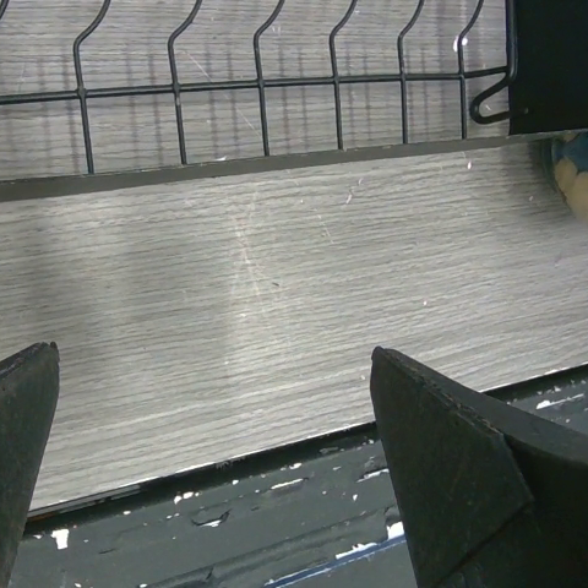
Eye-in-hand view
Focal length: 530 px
How far do I shift left or right to line up with the dish rack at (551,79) (centimetres)?
right by 16 cm
How far forward along the gripper's axis does the dish rack sit relative to the gripper's fingertips (centimetres)?
approx. 15 cm
